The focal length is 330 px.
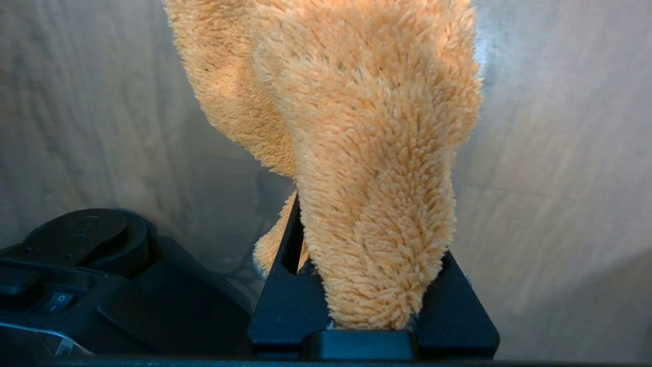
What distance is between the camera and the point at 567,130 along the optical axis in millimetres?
397

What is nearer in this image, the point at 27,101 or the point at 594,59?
the point at 594,59

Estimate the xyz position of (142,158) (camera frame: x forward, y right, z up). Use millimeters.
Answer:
(462, -263, 38)

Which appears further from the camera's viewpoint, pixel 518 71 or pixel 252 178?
pixel 252 178

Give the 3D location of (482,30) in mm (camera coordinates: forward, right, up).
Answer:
(357, 171, 170)

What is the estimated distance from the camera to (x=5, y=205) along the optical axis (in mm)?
509

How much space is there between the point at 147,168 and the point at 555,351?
72.4cm

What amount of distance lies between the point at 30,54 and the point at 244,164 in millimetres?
305

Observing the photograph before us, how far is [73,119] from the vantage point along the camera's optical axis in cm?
44.7

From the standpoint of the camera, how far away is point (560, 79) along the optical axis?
1.226ft

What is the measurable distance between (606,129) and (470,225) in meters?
0.199

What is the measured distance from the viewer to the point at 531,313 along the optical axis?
52.0 cm

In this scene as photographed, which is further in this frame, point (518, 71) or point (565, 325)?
point (565, 325)

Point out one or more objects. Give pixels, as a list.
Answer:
- fluffy mustard-tan cloth (367, 153)

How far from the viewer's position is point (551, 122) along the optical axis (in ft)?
1.290

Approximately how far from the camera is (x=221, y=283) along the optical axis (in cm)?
53.8

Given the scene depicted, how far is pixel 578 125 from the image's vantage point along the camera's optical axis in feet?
1.294

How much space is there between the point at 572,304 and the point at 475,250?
0.650 feet
